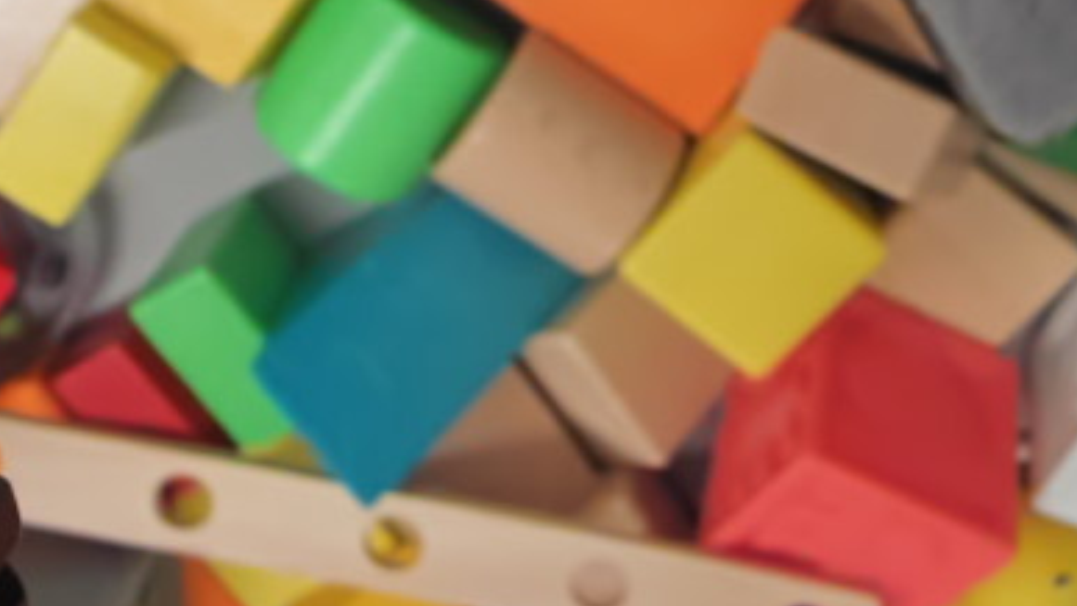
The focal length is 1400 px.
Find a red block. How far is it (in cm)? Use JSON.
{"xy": [866, 462], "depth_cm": 30.9}
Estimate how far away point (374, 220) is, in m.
0.34
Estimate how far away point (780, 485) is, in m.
0.31
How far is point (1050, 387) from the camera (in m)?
0.34
